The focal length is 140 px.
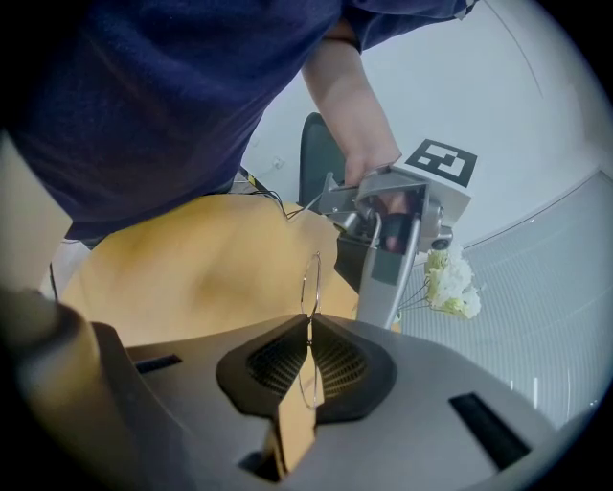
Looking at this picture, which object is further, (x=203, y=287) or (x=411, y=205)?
(x=203, y=287)

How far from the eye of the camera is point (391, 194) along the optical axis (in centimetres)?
11.1

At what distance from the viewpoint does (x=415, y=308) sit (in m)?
0.659

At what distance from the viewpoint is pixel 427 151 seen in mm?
95

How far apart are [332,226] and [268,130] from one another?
103.1 centimetres

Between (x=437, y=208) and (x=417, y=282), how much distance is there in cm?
94.3

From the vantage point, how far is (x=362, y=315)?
0.098 meters

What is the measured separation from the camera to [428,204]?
0.309 feet

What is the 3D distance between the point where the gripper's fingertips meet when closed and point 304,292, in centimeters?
20.8

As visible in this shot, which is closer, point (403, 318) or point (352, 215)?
point (352, 215)

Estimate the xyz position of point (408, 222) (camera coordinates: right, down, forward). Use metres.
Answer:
(0.077, -0.016, 0.098)

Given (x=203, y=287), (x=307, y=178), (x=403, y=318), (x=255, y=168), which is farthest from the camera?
(x=255, y=168)

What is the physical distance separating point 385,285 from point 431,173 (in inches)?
3.66

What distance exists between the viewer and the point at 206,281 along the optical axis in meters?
0.204

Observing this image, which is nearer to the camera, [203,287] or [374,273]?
[374,273]

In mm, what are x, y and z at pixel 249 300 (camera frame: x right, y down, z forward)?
(-104, 101, 235)

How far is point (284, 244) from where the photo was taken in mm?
327

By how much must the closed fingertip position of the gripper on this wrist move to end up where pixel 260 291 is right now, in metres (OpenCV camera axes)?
(-0.083, 0.036, 0.147)

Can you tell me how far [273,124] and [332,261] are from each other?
1.128 meters

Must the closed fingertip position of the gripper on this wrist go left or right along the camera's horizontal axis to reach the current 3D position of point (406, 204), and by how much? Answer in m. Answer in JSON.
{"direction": "right", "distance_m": 0.086}

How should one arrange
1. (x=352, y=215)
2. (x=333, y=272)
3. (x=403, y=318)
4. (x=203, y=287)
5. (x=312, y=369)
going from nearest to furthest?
1. (x=352, y=215)
2. (x=203, y=287)
3. (x=312, y=369)
4. (x=333, y=272)
5. (x=403, y=318)

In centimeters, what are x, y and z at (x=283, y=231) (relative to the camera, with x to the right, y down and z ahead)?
(-5.8, -2.8, 33.9)

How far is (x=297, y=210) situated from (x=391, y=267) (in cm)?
33.1

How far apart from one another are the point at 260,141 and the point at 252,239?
1.152 metres

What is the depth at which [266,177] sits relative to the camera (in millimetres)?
1193

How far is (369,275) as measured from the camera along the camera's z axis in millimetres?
101

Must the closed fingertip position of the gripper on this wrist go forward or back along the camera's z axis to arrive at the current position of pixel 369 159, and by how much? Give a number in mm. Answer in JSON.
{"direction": "forward", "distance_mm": 35}
